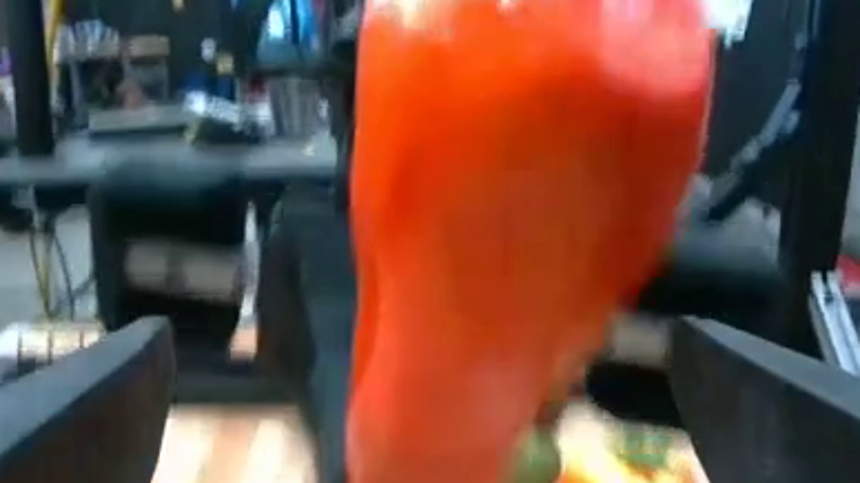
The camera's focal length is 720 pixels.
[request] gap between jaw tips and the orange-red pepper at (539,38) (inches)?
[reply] The gap is 2.3 in.
